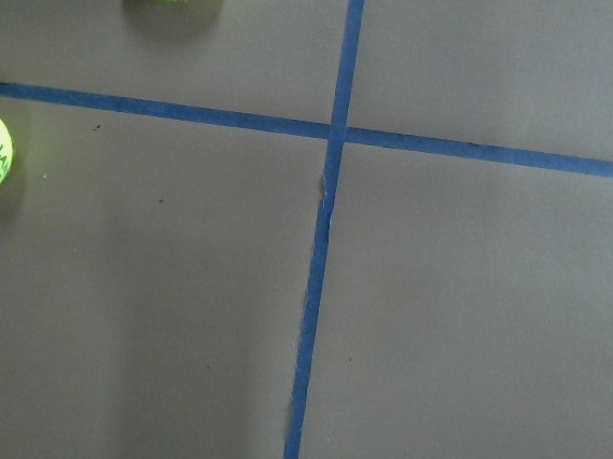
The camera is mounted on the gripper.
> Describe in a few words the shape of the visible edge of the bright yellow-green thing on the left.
Rounded, curving outward
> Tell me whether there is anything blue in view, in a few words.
Yes, there is.
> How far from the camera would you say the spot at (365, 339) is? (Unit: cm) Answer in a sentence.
The spot at (365, 339) sits 32.8 centimeters from the camera.
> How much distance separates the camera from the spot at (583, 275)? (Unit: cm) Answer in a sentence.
Relative to the camera, the spot at (583, 275) sits at a depth of 32.2 centimeters.
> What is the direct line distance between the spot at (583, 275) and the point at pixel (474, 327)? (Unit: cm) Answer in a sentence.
The estimated distance from the point at pixel (474, 327) to the spot at (583, 275) is 7.7 centimeters.
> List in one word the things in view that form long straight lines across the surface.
Tape
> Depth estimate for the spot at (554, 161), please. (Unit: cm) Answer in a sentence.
Looking through the camera, the spot at (554, 161) is about 32.1 centimeters away.
